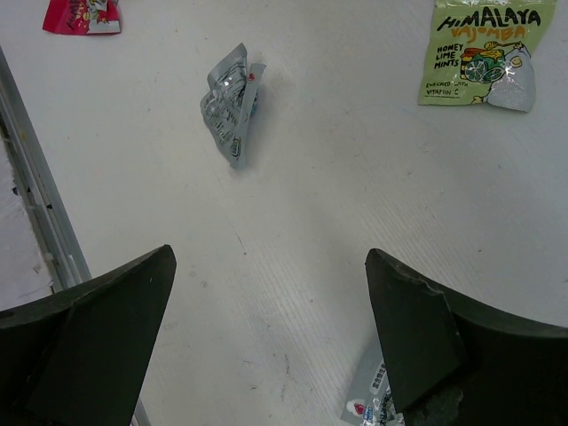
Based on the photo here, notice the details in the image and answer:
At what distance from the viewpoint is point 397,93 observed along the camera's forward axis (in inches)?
11.89

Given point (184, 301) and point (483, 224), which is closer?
point (483, 224)

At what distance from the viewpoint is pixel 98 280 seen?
0.339ft

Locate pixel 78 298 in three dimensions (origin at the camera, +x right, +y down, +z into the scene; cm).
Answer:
(-5.2, 2.0, 8.8)

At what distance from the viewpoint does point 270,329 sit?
30.0 cm

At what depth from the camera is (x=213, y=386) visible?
304mm

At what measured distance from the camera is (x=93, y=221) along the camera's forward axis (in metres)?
0.358

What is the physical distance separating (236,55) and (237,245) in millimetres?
170

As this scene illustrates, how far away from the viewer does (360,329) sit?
0.283m

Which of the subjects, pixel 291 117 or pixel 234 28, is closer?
pixel 291 117

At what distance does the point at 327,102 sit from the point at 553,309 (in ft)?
0.798

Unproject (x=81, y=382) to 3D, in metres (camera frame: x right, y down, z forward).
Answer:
(-0.049, 0.039, 0.083)

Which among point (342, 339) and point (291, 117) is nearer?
point (342, 339)

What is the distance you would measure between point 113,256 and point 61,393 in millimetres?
297

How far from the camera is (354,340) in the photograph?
0.927 ft

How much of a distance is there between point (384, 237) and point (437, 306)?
208 mm

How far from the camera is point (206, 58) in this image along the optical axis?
0.353 metres
